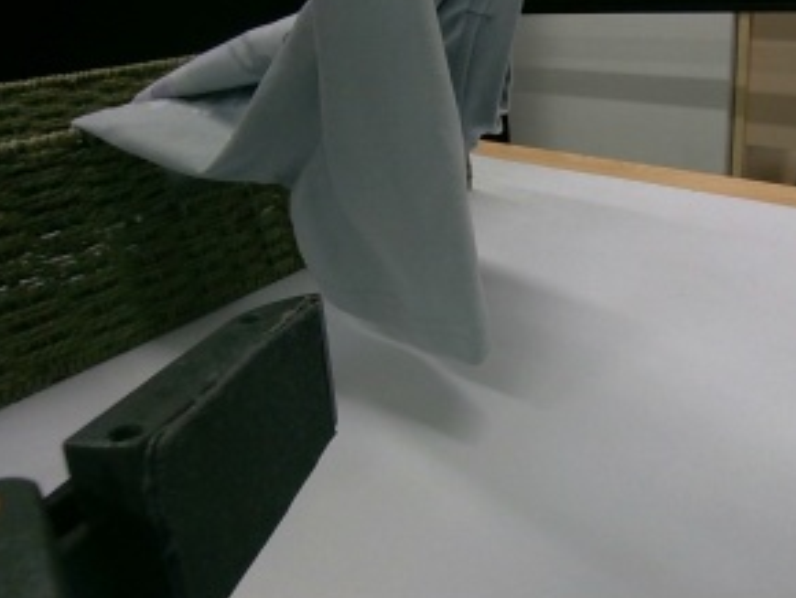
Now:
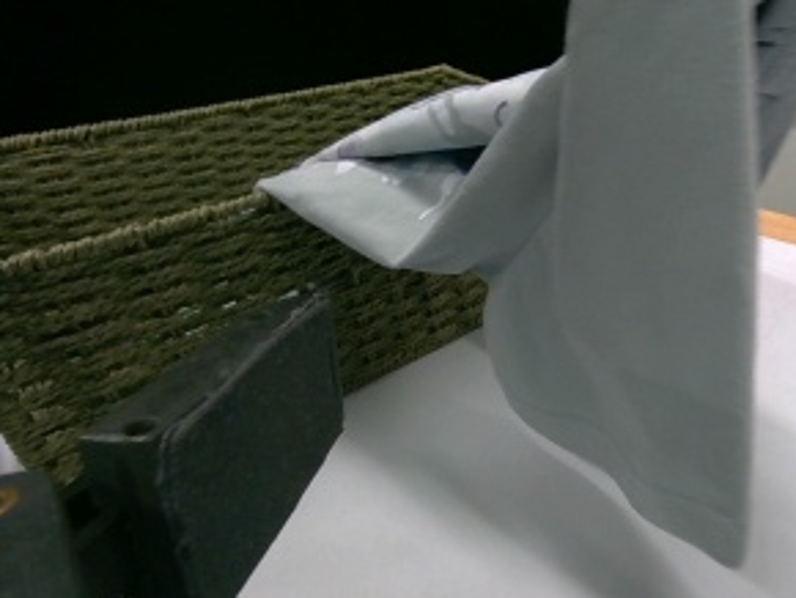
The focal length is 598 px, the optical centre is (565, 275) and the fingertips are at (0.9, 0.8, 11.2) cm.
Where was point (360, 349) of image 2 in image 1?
[197, 279]
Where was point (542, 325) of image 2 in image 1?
[334, 213]
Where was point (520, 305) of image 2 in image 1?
[316, 203]
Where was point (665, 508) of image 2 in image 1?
[427, 333]
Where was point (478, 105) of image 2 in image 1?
[268, 37]
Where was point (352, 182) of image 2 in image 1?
[165, 115]
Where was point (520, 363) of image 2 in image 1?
[324, 254]
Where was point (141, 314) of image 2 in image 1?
out of view
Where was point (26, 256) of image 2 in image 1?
out of view
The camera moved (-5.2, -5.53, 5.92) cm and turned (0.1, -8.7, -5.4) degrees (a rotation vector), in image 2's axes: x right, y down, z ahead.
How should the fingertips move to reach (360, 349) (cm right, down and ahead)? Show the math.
In image 1: (197, 279)
Lens distortion: small
With the camera's turn undone = (197, 279) rotated by (-0.1, 8.7, 5.4) degrees = (313, 252)
Parallax in y = 252 - 349 = -97 px
Pixels from centre = 252 - 275 = -23 px
Depth = (focal length * move down - pixels from centre * move ahead) / parallax = (598 * (-5.53) - (-23) * 5.92) / (-97) = (-3306.94 - (-136.16)) / (-97) = -3170.78 / (-97) = 32.7 cm
Right of the camera = (x - centre x) * depth / focal length = (360 - 565) * 32.7 / 598 = -11.2 cm
Down from the camera = (y - centre y) * depth / focal length = (349 - 275) * 32.7 / 598 = 4.0 cm
From the fingertips = (right, down, depth) - fingertips = (-11.2, 4.0, 32.7) - (0.9, 0.8, 11.2) = (-12.1, 3.2, 21.5) cm
Between the fingers? no
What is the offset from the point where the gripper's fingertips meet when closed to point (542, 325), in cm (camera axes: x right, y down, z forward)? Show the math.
In image 1: (334, 213)
Lens distortion: small
With the camera's turn undone = (334, 213) rotated by (-0.1, 8.7, 5.4) degrees = (440, 200)
Parallax in y = 200 - 325 = -125 px
Pixels from centre = 200 - 275 = -75 px
Depth = (focal length * move down - pixels from centre * move ahead) / parallax = (598 * (-5.53) - (-75) * 5.92) / (-125) = (-3306.94 - (-444)) / (-125) = -2862.94 / (-125) = 22.9 cm
Right of the camera = (x - centre x) * depth / focal length = (542 - 565) * 22.9 / 598 = -0.9 cm
Down from the camera = (y - centre y) * depth / focal length = (325 - 275) * 22.9 / 598 = 1.9 cm
From the fingertips = (right, down, depth) - fingertips = (-0.9, 1.9, 22.9) - (0.9, 0.8, 11.2) = (-1.8, 1.1, 11.7) cm
Between the fingers? no
